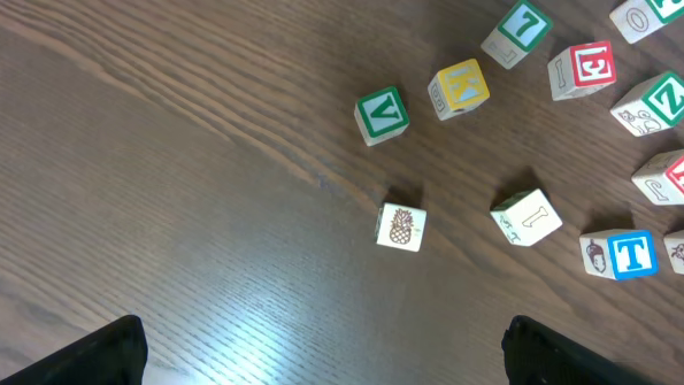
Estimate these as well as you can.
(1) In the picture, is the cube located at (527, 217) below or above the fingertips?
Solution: above
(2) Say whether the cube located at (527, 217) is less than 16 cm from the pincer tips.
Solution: no
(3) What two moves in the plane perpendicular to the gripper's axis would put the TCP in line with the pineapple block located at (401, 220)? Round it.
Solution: 6 cm to the right, 5 cm down
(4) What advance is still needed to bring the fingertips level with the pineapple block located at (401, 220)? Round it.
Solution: 16 cm
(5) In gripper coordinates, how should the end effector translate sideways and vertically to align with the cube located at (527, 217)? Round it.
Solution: 14 cm to the right, 5 cm down
